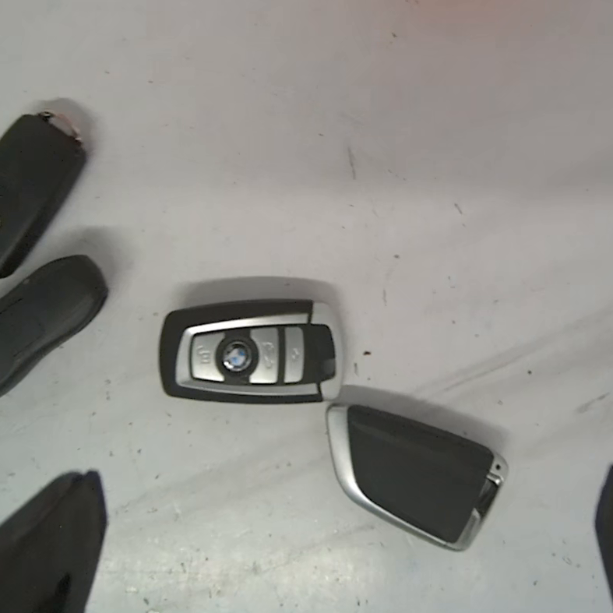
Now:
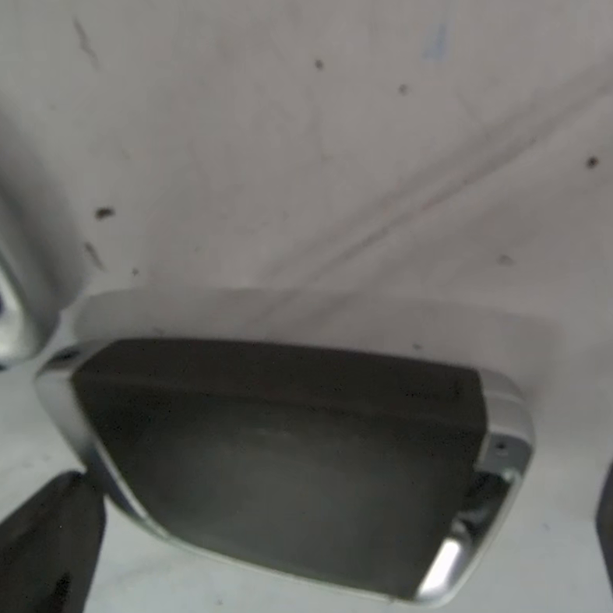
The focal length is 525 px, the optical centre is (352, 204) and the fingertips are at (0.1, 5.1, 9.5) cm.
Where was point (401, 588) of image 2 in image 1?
[449, 540]
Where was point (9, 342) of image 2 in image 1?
[331, 390]
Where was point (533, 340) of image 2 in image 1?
[507, 439]
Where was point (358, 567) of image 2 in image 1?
[433, 529]
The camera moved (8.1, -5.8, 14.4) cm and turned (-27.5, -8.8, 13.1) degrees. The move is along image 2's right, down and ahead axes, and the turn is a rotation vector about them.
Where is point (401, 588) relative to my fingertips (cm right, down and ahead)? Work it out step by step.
In image 1: (449, 540)
Lens distortion: small
Corrected for the turn = (449, 540) rotated by (27.5, 8.8, -13.1) degrees = (555, 225)
Shift in y = 225 - 588 = -363 px
Pixels from centre = 225 - 204 = 21 px
Depth = (focal length · move down - pixels from centre · move ahead) / shift = (525 · (-5.8) - 21 · 14.4) / (-363) = (-3045 - 302.4) / (-363) = -3347.4 / (-363) = 9.2 cm
Right of the camera ≈ 0.9 cm
Down from the camera ≈ 6.3 cm
Offset = (right, down, depth) - fingertips = (0.9, 6.3, 9.2) - (0.1, 5.1, 9.5) = (0.8, 1.2, -0.3) cm
Between the fingers? yes
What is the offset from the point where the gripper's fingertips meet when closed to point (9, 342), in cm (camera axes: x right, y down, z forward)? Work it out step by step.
In image 1: (331, 390)
Lens distortion: small
Corrected for the turn = (331, 390) rotated by (27.5, 8.8, -13.1) degrees = (424, 123)
Shift in x = 424 - 9 = 415 px
Pixels from centre = 424 - 352 = 72 px
Depth = (focal length · move right - pixels from centre · move ahead) / shift = (525 · 8.1 - 72 · 14.4) / 415 = (4252.5 - 1036.8) / 415 = 3215.7 / 415 = 7.7 cm
Right of the camera = (x - centre x) · depth / focal length = (9 - 352) · 7.7 / 525 = -5.0 cm
Down from the camera = (y - centre y) · depth / focal length = (342 - 204) · 7.7 / 525 = 2.0 cm
Offset = (right, down, depth) - fingertips = (-5.0, 2.0, 7.7) - (0.1, 5.1, 9.5) = (-5.1, -3.1, -1.8) cm
Between the fingers? no
